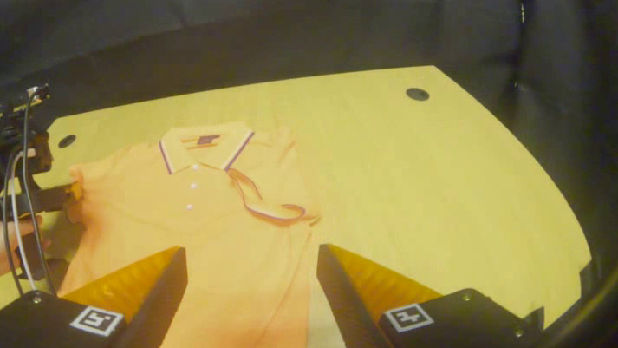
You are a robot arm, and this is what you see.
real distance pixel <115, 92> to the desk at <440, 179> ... 76.8 centimetres.
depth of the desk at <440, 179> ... 40.2 centimetres.
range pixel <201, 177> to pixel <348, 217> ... 22.8 centimetres.
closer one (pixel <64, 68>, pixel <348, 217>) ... Pixel <348, 217>.
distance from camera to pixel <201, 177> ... 40.4 centimetres.
